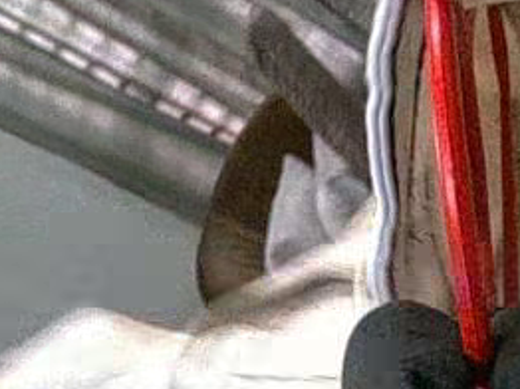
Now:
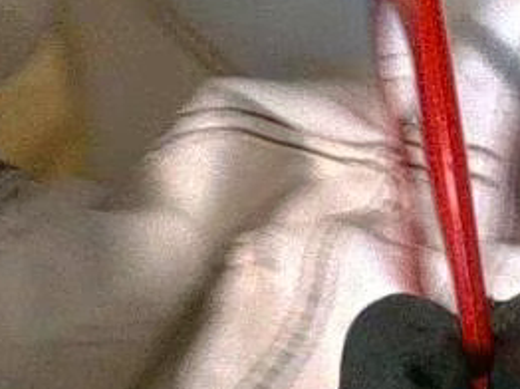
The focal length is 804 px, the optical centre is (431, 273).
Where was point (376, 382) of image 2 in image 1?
on the gripper
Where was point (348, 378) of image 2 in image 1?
on the gripper
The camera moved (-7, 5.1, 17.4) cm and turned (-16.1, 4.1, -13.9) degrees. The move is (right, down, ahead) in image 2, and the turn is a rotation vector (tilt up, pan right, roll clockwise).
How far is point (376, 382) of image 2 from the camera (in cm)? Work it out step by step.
In image 1: it moves with the camera, so can't triangulate
Depth: about 7.7 cm
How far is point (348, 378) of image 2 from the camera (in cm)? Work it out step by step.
In image 1: it moves with the camera, so can't triangulate
Depth: about 8.2 cm
